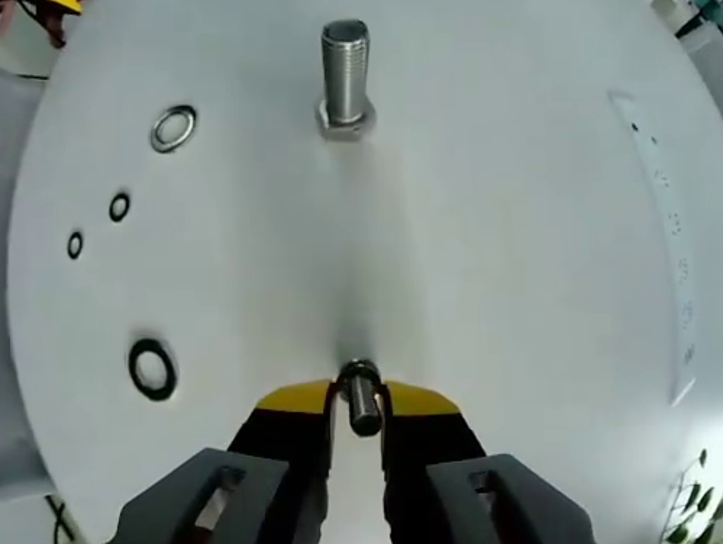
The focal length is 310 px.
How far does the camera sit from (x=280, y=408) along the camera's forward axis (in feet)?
0.27

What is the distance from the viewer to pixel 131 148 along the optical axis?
0.477 ft

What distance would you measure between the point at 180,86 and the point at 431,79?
166 millimetres

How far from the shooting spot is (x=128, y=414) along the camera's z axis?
128mm

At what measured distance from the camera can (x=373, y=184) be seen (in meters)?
0.15

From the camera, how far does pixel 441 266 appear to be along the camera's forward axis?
0.15 meters

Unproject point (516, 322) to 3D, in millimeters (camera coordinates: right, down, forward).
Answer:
(82, 28, 146)

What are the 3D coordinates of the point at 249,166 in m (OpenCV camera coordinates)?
(-0.059, -0.055, 0.148)

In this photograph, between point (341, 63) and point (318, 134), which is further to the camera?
point (318, 134)

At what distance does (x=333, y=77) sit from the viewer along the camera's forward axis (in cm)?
11.1

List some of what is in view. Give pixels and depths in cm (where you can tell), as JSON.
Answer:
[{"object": "small bolt", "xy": [361, 388]}, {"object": "small washer", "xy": [76, 245]}, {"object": "large bolt", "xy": [345, 77], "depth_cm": 10.9}, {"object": "large dark washer", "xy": [152, 369], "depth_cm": 13.3}, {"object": "white power strip", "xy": [670, 229]}, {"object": "large silver washer", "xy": [171, 126], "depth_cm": 14.8}]

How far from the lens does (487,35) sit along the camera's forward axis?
0.556 ft

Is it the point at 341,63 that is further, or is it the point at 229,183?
the point at 229,183

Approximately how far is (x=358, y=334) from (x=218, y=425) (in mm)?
89

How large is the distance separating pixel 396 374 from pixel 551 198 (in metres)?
0.13

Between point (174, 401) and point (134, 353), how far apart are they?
36 mm

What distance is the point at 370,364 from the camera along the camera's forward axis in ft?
0.45
